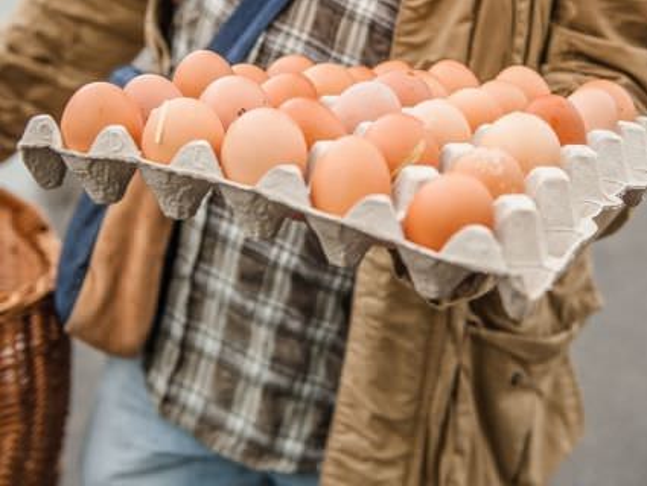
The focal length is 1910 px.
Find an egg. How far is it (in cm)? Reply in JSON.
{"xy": [446, 209], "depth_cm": 98.9}
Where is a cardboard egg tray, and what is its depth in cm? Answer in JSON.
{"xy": [375, 221], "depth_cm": 99.1}
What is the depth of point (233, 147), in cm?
104.9
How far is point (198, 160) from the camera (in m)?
1.04
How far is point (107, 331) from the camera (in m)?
1.48
